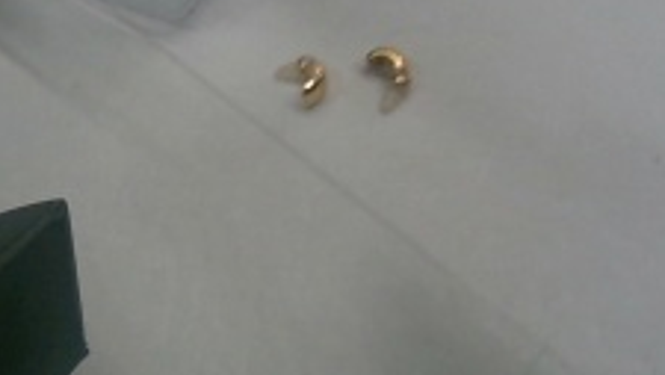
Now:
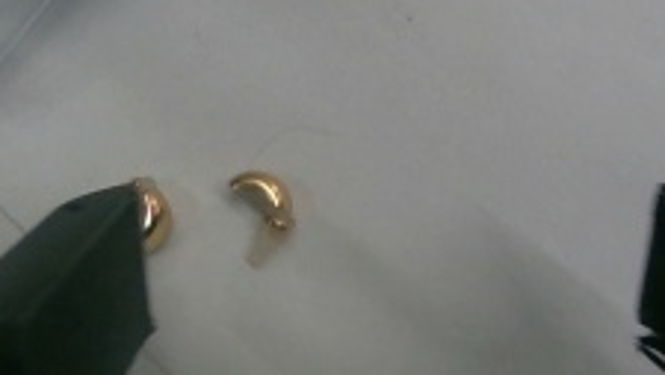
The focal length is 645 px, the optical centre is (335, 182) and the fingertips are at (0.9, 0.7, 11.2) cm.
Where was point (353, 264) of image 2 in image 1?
[453, 108]
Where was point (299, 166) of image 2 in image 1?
[412, 50]
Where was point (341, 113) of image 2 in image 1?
[438, 15]
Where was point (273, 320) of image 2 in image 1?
[400, 145]
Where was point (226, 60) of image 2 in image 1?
out of view
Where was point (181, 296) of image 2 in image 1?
[335, 135]
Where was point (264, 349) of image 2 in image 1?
[395, 164]
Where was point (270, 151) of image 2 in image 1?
[391, 39]
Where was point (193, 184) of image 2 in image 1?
[339, 61]
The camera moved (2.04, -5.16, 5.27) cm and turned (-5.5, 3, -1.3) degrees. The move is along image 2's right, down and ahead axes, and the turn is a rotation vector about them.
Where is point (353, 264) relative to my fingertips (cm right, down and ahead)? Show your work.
Match in image 1: (453, 108)
Lens distortion: small
With the camera's turn undone = (453, 108) rotated by (5.5, -3, 1.3) degrees = (422, 48)
Parallax in y = 48 - 264 = -216 px
Pixels from centre = 48 - 182 = -134 px
Depth = (focal length · move down - pixels from centre · move ahead) / parallax = (645 · (-5.16) - (-134) · 5.27) / (-216) = (-3328.2 - (-706.18)) / (-216) = -2622.02 / (-216) = 12.1 cm
Right of the camera = (x - centre x) · depth / focal length = (353 - 335) · 12.1 / 645 = 0.3 cm
Down from the camera = (y - centre y) · depth / focal length = (264 - 182) · 12.1 / 645 = 1.5 cm
From the fingertips = (right, down, depth) - fingertips = (0.3, 1.5, 12.1) - (0.9, 0.7, 11.2) = (-0.6, 0.8, 0.9) cm
Between the fingers? maybe
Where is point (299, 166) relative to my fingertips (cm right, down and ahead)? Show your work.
Match in image 1: (412, 50)
Lens distortion: small
With the camera's turn undone = (412, 50) rotated by (5.5, -3, 1.3) degrees = (383, -14)
Parallax in y = -14 - 166 = -180 px
Pixels from centre = -14 - 182 = -196 px
Depth = (focal length · move down - pixels from centre · move ahead) / parallax = (645 · (-5.16) - (-196) · 5.27) / (-180) = (-3328.2 - (-1032.92)) / (-180) = -2295.28 / (-180) = 12.8 cm
Right of the camera = (x - centre x) · depth / focal length = (299 - 335) · 12.8 / 645 = -0.7 cm
Down from the camera = (y - centre y) · depth / focal length = (166 - 182) · 12.8 / 645 = -0.3 cm
From the fingertips = (right, down, depth) - fingertips = (-0.7, -0.3, 12.8) - (0.9, 0.7, 11.2) = (-1.6, -1.0, 1.6) cm
Between the fingers? no
